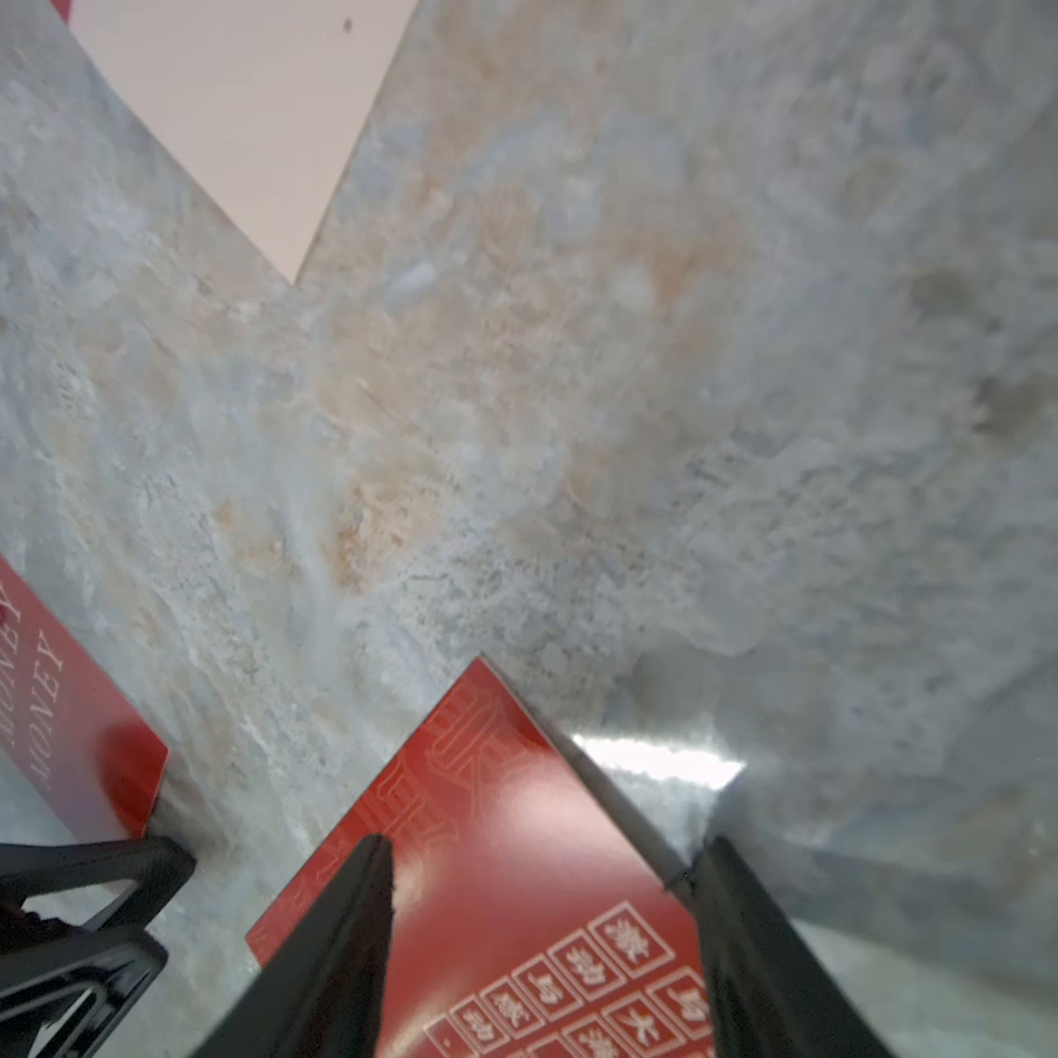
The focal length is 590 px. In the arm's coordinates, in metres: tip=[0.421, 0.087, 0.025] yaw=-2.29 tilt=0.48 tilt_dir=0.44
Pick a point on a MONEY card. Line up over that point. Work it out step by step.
MONEY card: pixel (47, 696)
Going straight down, the gripper lands at: (589, 812)
Gap right in the picture: about -0.192 m
Gap up in the picture: about -0.030 m (measured parallel to the ground, though from here the point appears above the landing spot)
Picture right, in the arm's axes = (cos(yaw), sin(yaw)) = (cos(-2.29), sin(-2.29)) = (-0.659, -0.752)
Picture up, in the arm's axes = (-sin(yaw), cos(yaw)) = (0.752, -0.659)
Move = gap right * picture right + gap up * picture up = -0.192 * (-0.659, -0.752) + (-0.030) * (0.752, -0.659) = (0.104, 0.164) m
Goal = tip + move = (0.421, 0.087) + (0.104, 0.164) = (0.525, 0.251) m
Distance to move = sqrt(0.104^2 + 0.164^2) = 0.194 m
Lined up before moving (within 0.02 m)? 0.194 >= 0.02, so no
